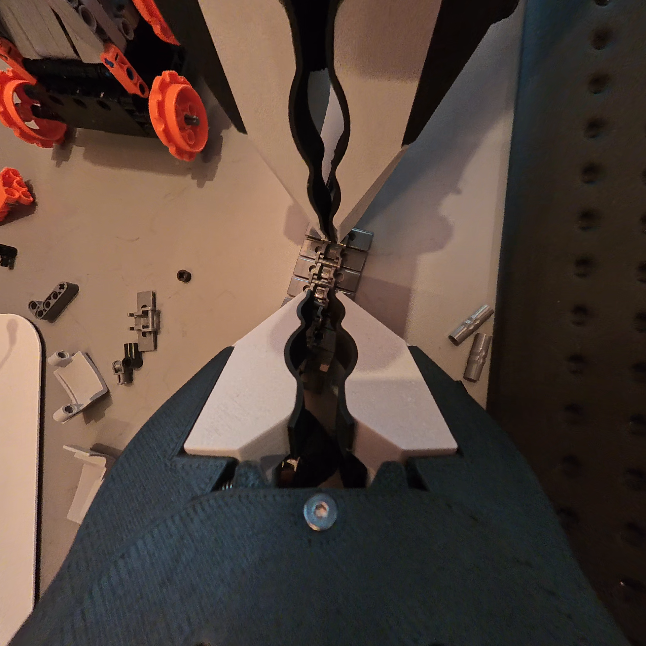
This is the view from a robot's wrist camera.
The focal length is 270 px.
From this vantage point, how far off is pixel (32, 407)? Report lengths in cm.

Roughly 18.0 centimetres from the viewpoint.

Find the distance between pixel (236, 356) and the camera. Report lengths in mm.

90 millimetres, roughly.

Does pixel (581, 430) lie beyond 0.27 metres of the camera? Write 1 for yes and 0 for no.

0

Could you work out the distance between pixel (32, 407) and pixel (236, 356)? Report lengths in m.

About 0.192 metres.

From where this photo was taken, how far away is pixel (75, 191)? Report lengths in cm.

Its depth is about 19.2 centimetres.

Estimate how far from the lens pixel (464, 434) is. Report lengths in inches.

The depth is 2.6 inches.

